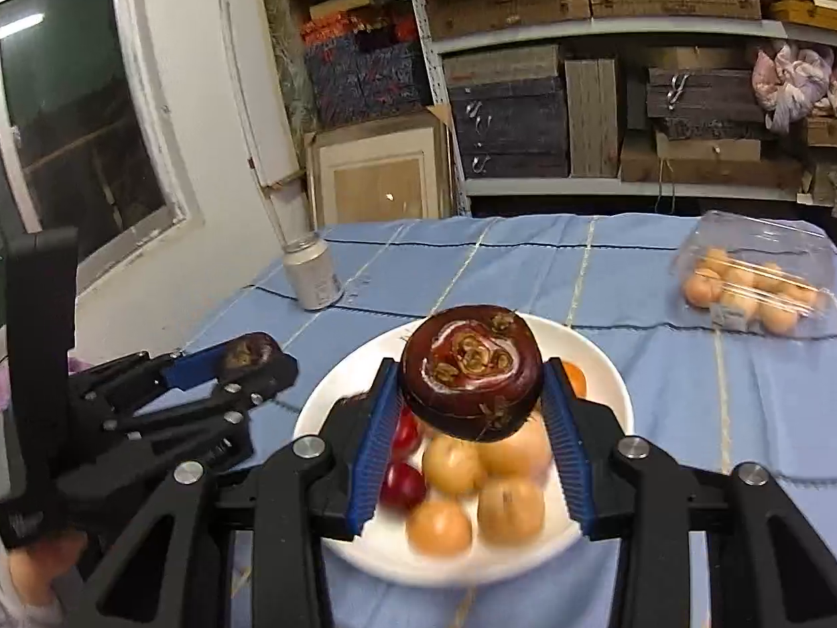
length the can at pixel (309, 269) please
I need it in cm. Digits only. 9.5
How distant is the round white plate at pixel (380, 551) from the can at pixel (309, 269)? I need it in cm. Digits only. 36.4
For this photo, is the round white plate at pixel (380, 551) or the can at pixel (309, 269) closer to the camera? round white plate
